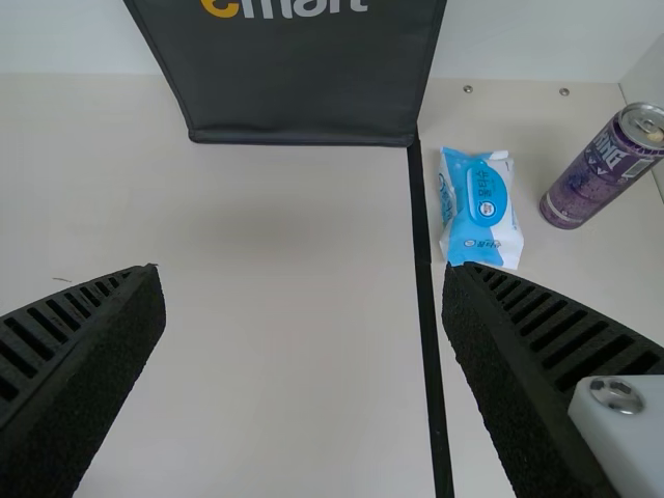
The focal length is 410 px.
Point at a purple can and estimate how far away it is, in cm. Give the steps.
Pixel: (604, 167)
Edge pixels: (588, 144), (625, 189)
Size in the image = √((625 - 588)² + (189 - 144)²) = 58 px
Real size ≈ 5.8 cm
Depth = focal length · real size / size in the image = 410 · 5.8 / 58 = 41.0 cm
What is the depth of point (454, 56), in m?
0.567
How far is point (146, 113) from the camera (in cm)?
55.8
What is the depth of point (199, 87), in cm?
46.1
